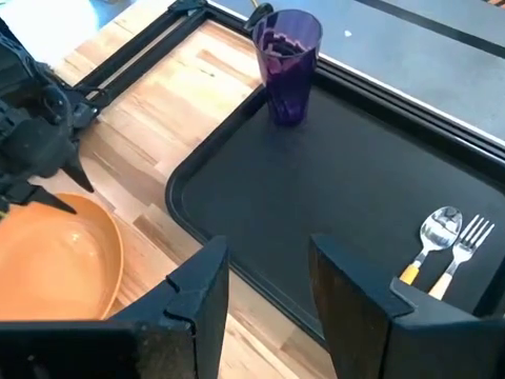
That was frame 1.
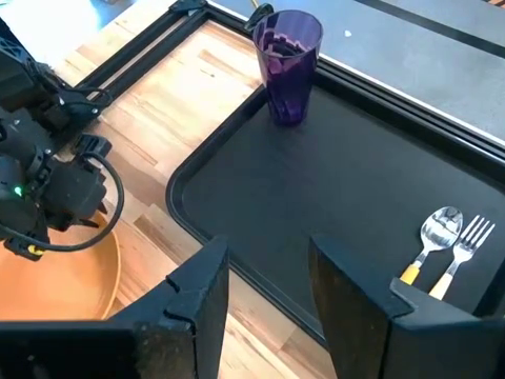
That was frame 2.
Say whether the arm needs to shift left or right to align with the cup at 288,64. right
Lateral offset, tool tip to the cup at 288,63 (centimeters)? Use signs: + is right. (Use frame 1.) +5.4
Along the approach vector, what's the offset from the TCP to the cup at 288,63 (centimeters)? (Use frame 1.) 37.7
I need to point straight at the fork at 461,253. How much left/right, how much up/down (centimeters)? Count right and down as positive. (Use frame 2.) +27.9, +17.5
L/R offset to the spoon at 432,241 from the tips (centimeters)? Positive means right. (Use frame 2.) +24.8
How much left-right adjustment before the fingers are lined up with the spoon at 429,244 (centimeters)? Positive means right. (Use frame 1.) +24.2
